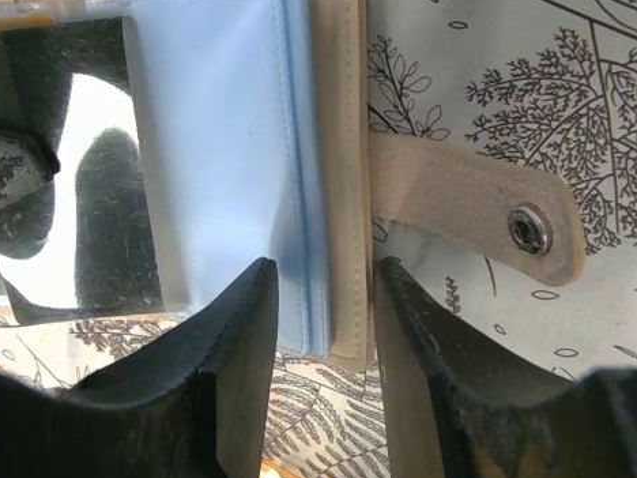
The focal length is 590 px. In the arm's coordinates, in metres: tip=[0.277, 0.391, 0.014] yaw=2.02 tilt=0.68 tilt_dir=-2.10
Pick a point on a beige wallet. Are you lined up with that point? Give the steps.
Beige wallet: at (452, 192)
Going straight down, the gripper lands at: (325, 271)
Gap right in the image ≈ 0.031 m
Gap up in the image ≈ 0.024 m
Image right, in the arm's axes = (cos(yaw), sin(yaw)) = (cos(2.02), sin(2.02)) = (-0.434, 0.901)
Image up, in the arm's axes = (-sin(yaw), cos(yaw)) = (-0.901, -0.434)
Move = gap right × image right + gap up × image up = 0.031 × (-0.434, 0.901) + 0.024 × (-0.901, -0.434) = (-0.035, 0.018) m
Goal = tip + move = (0.277, 0.391) + (-0.035, 0.018) = (0.242, 0.409) m
Length of the move = √((-0.035)² + 0.018²) = 0.039 m
Lined up (within 0.02 m)? 0.039 ≥ 0.02, so no
